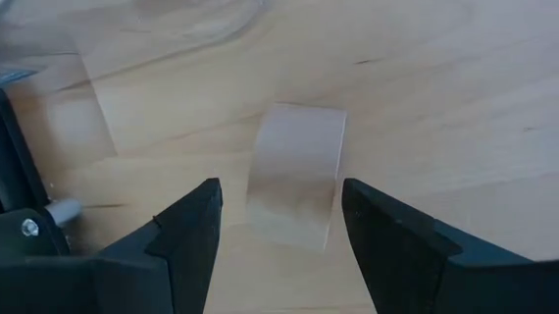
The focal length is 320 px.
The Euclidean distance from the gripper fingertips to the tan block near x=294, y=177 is 14 mm.
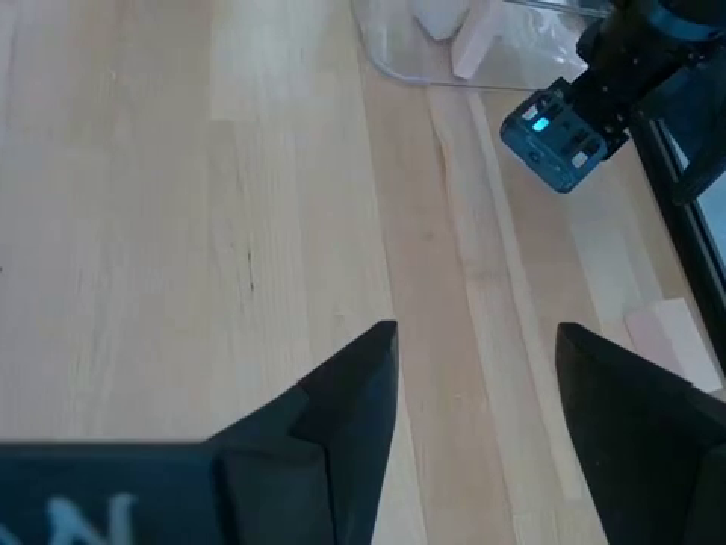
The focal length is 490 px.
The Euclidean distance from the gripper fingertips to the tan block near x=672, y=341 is 233 mm.
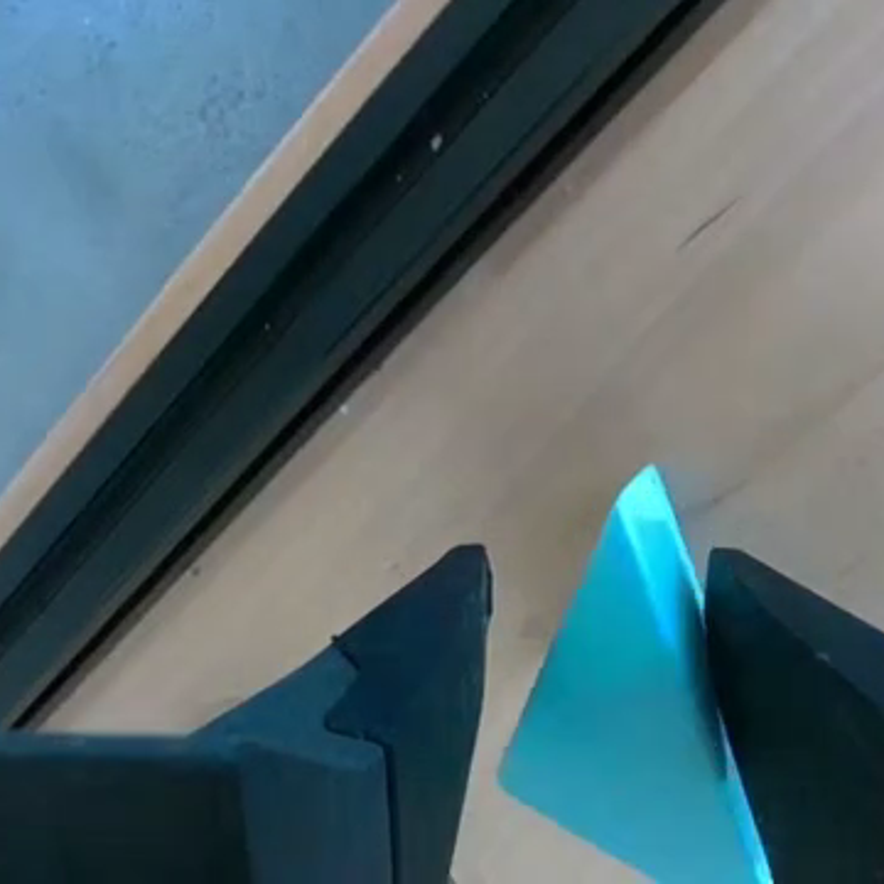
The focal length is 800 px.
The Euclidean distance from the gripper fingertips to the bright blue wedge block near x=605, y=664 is 12 mm.
